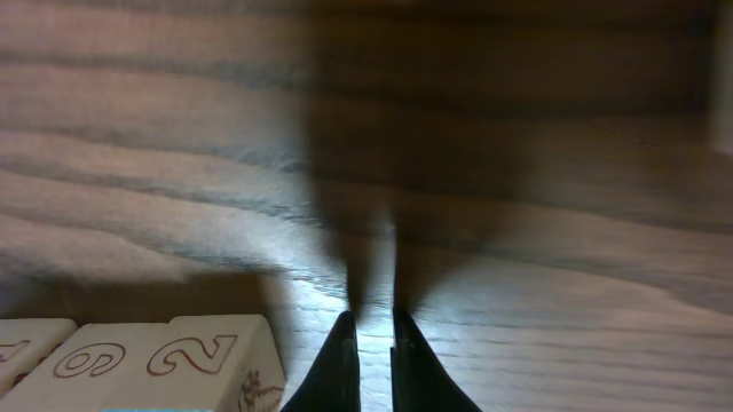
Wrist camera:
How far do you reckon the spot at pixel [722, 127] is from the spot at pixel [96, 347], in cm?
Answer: 15.2 centimeters
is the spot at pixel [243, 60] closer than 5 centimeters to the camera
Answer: no
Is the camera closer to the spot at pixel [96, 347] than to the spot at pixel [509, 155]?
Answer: no
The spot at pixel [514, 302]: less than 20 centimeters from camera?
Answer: yes
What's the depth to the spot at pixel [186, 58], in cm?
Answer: 7.6 centimeters
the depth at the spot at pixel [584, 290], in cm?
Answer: 8.9 centimeters
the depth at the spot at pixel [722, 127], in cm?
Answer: 7.0 centimeters
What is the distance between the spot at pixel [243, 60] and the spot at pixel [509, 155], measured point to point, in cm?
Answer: 5.8 centimeters
